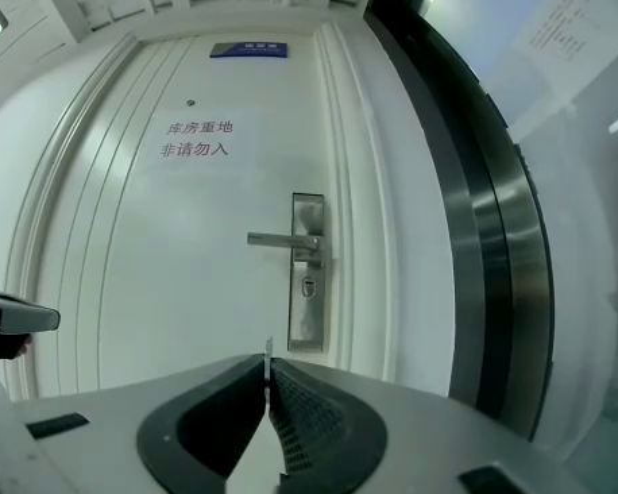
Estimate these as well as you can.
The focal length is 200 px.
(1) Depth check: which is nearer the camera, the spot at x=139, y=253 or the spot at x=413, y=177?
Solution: spot at x=139, y=253
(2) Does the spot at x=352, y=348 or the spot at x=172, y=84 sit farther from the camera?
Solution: spot at x=172, y=84
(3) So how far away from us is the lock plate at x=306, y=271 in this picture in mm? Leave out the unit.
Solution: 418
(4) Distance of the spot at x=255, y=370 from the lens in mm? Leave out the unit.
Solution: 91
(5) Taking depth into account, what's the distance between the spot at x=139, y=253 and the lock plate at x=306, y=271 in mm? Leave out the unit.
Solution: 376
